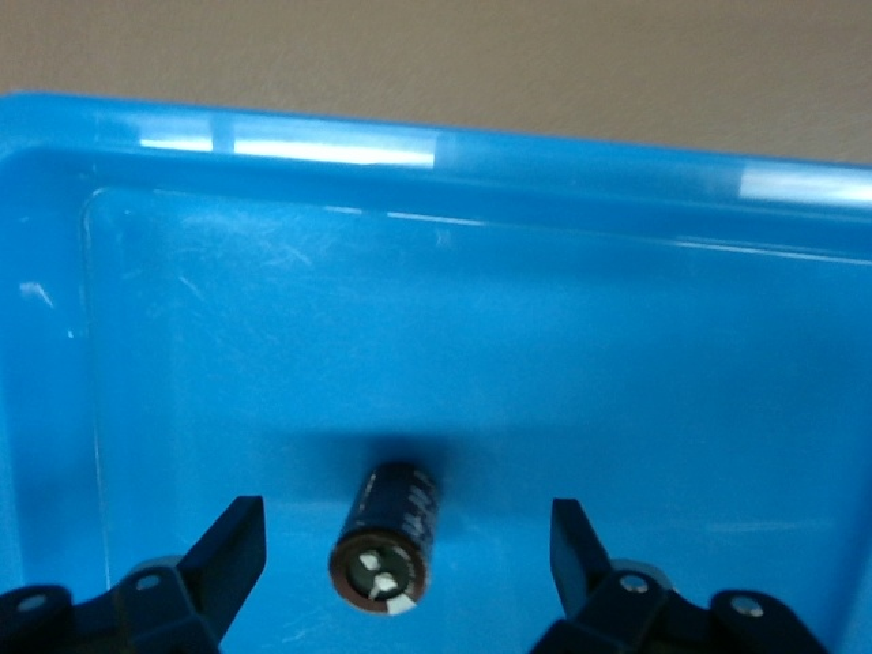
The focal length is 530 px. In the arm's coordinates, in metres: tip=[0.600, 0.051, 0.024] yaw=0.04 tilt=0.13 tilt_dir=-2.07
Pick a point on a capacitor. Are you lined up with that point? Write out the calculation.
Capacitor: pixel (388, 538)
Where the gripper would land: (407, 532)
Gap right in the image ≈ -0.004 m
Gap up in the image ≈ 0.006 m
Image right, in the arm's axes = (cos(yaw), sin(yaw)) = (cos(0.04), sin(0.04)) = (0.999, 0.040)
Image up, in the arm's axes = (-sin(yaw), cos(yaw)) = (-0.040, 0.999)
Move = gap right · image right + gap up · image up = -0.004 · (0.999, 0.040) + 0.006 · (-0.040, 0.999) = (-0.004, 0.006) m
Target = tip + move = (0.600, 0.051) + (-0.004, 0.006) = (0.596, 0.057) m
Length of the move = √((-0.004)² + 0.006²) = 0.007 m
Lined up (within 0.02 m)? 0.007 < 0.02, so yes
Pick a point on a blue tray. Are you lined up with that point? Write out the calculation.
Blue tray: pixel (572, 314)
Where the gripper would land: (407, 532)
Gap right in the image ≈ 0.054 m
Gap up in the image ≈ 0.064 m
Image right, in the arm's axes = (cos(yaw), sin(yaw)) = (cos(0.04), sin(0.04)) = (0.999, 0.040)
Image up, in the arm's axes = (-sin(yaw), cos(yaw)) = (-0.040, 0.999)
Move = gap right · image right + gap up · image up = 0.054 · (0.999, 0.040) + 0.064 · (-0.040, 0.999) = (0.051, 0.066) m
Target = tip + move = (0.600, 0.051) + (0.051, 0.066) = (0.651, 0.117) m
Length of the move = √(0.051² + 0.066²) = 0.083 m
Lined up (within 0.02 m)? 0.083 ≥ 0.02, so no
